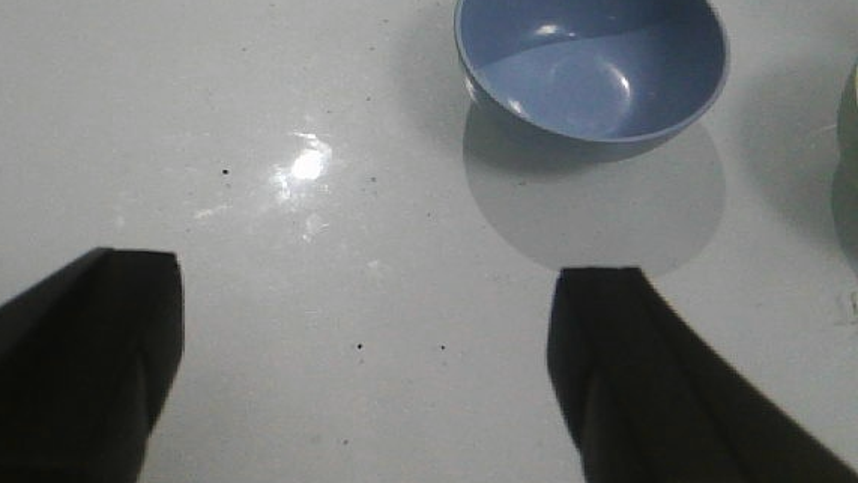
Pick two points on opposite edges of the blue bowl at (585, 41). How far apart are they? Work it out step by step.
Actual span ≈ 13.1 cm
Opposite edges: (457, 41), (725, 41)
Apparent span = 725 - 457 = 268 px
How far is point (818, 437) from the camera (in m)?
0.315
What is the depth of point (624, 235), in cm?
36.8
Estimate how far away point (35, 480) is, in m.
0.072
